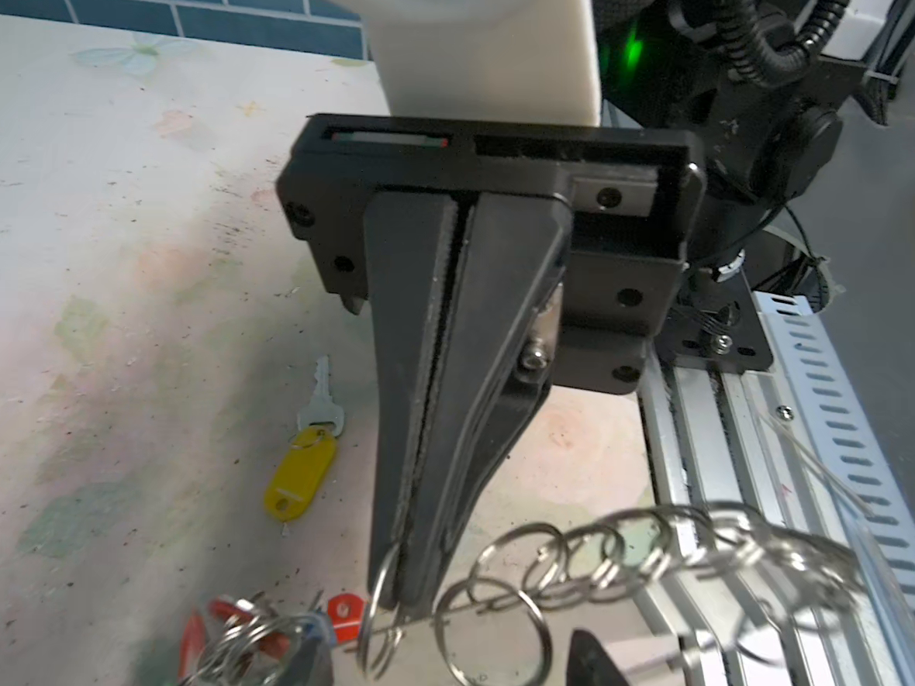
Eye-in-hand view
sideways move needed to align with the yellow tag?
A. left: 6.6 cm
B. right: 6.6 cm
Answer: A. left: 6.6 cm
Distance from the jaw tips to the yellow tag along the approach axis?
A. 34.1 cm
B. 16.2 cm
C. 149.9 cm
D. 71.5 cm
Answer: B. 16.2 cm
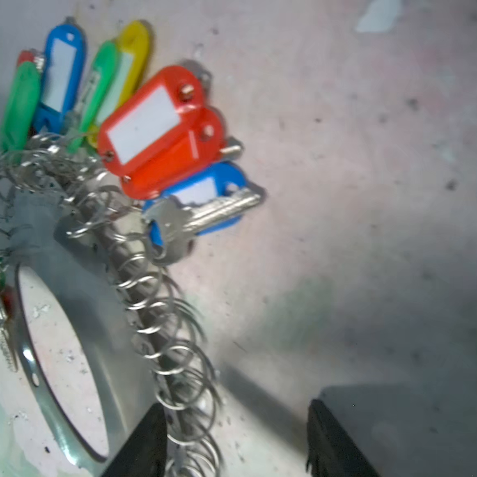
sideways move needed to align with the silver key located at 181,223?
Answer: Left: 1.9 cm
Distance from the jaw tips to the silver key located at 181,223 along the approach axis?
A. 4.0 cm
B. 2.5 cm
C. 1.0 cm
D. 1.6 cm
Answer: A. 4.0 cm
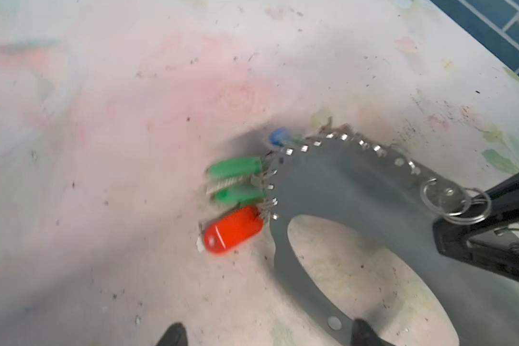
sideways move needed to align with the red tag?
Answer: Left: 1.6 cm
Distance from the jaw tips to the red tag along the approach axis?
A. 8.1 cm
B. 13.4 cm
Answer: B. 13.4 cm
